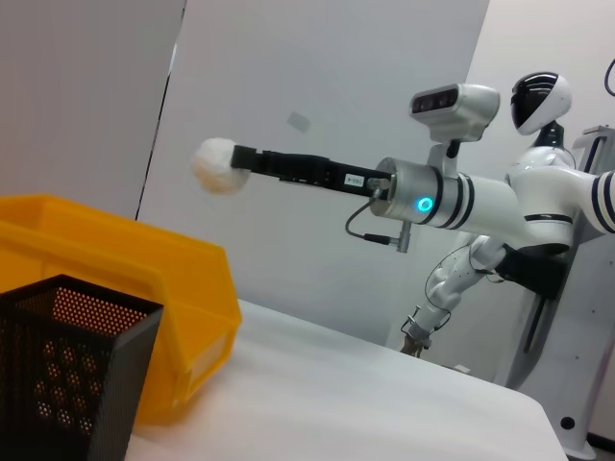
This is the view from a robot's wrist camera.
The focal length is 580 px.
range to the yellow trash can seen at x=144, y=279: 1.3 feet
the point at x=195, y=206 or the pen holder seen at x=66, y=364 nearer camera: The pen holder seen at x=66, y=364
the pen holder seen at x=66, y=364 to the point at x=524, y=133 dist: 6.3 feet
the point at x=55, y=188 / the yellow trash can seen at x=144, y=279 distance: 1.1 feet
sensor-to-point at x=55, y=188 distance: 2.3 feet
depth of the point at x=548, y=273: 6.3 feet
